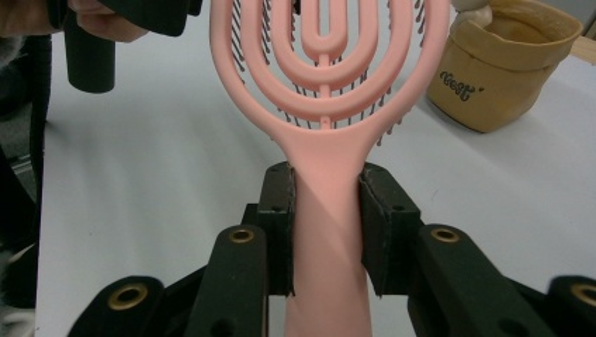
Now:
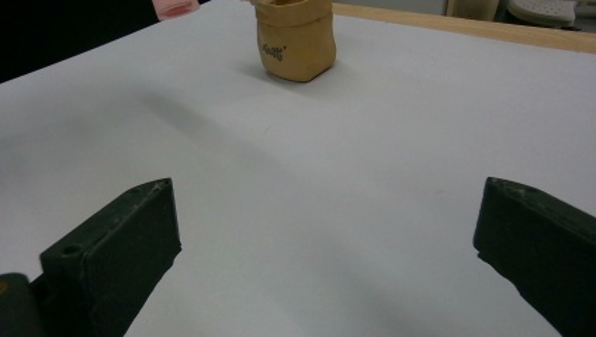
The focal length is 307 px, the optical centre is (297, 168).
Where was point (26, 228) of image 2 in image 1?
[146, 237]
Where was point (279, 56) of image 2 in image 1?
[464, 95]
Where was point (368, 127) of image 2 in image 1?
[581, 241]
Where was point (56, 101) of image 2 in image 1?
[174, 60]
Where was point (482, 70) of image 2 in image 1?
out of view
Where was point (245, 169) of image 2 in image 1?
hidden
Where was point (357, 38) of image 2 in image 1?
[548, 80]
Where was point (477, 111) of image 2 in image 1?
out of view
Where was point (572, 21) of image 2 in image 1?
out of view
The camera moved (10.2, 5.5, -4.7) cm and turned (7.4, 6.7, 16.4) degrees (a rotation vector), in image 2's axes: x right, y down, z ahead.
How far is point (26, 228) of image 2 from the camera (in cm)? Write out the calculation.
Match in image 1: (146, 237)
Lens distortion: small
Corrected for the turn = (146, 237) rotated by (-7.4, -6.7, -16.4) degrees = (125, 337)
Parallax in y = 337 - 228 = 109 px
Pixels from centre = 337 - 168 = 169 px
Depth = (focal length * move down - pixels from centre * move ahead) / parallax = (307 * 5.5 - 169 * (-4.7)) / 109 = (1688.5 - (-794.3)) / 109 = 2482.8 / 109 = 22.8 cm
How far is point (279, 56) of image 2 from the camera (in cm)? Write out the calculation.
Match in image 1: (464, 95)
Lens distortion: small
Corrected for the turn = (464, 95) rotated by (-7.4, -6.7, -16.4) degrees = (397, 102)
Parallax in x = 397 - 279 = 118 px
Pixels from centre = 397 - 297 = 100 px
Depth = (focal length * move right - pixels from centre * move ahead) / parallax = (307 * 10.2 - 100 * (-4.7)) / 118 = (3131.4 - (-470)) / 118 = 3601.4 / 118 = 30.5 cm
